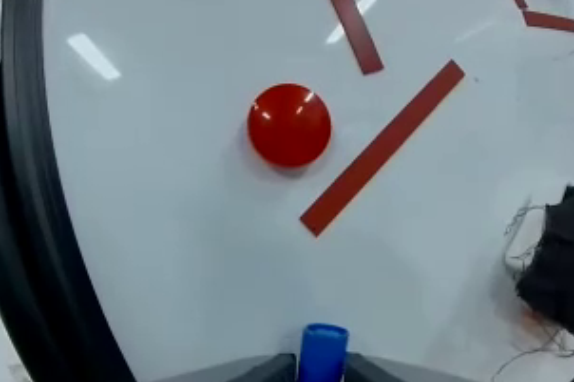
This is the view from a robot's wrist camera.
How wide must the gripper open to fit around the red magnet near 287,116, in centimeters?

3.0 cm.

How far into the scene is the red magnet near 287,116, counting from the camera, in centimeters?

9.7 cm.

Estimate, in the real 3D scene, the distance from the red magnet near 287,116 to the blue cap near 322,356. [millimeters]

91 mm.

